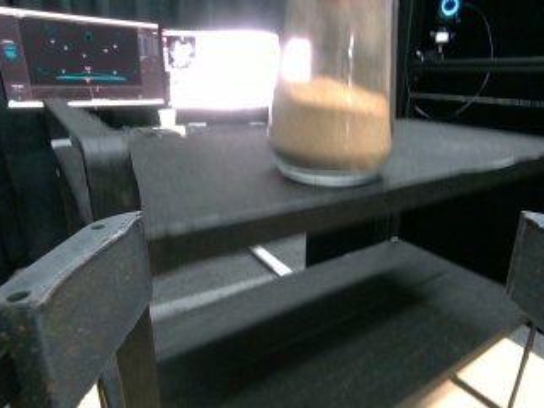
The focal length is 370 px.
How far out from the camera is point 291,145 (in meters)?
0.16

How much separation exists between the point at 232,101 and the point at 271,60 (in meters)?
0.28

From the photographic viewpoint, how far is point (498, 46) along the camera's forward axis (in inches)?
41.55

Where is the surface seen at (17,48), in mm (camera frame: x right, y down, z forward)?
(-865, -531, 1297)

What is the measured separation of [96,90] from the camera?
1.46 meters

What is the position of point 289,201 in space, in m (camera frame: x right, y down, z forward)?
(0.007, -0.001, 0.141)

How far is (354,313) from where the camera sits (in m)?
0.31

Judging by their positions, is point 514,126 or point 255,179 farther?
point 514,126

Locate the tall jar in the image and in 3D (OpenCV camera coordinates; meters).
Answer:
(332, 94), at (0.024, -0.043, 0.143)

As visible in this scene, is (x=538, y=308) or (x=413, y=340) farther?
(x=413, y=340)

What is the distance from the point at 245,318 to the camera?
31.0cm

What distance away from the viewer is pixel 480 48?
110.8 cm

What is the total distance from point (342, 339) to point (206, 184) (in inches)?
7.19

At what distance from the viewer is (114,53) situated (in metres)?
1.46

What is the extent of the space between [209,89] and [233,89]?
0.373ft

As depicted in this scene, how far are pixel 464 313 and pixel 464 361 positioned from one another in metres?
0.06

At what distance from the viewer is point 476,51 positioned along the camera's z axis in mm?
1119

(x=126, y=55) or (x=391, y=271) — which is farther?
(x=126, y=55)
